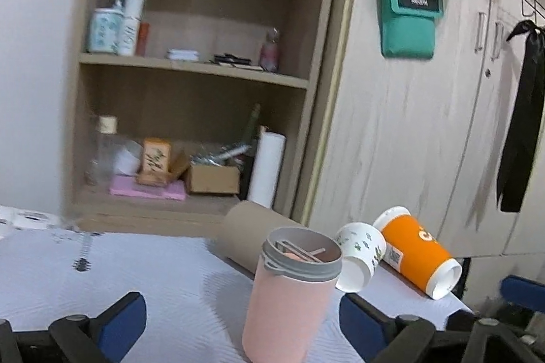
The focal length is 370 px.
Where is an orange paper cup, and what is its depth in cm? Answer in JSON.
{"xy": [417, 253], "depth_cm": 45.7}
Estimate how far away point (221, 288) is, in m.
0.397
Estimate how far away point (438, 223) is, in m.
0.836
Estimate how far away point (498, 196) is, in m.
0.745
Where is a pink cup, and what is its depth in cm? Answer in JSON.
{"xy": [286, 301], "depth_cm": 25.5}
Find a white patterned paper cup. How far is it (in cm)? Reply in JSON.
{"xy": [360, 255], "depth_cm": 41.6}
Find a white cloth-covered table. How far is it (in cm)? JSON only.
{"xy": [136, 272], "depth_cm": 39.5}
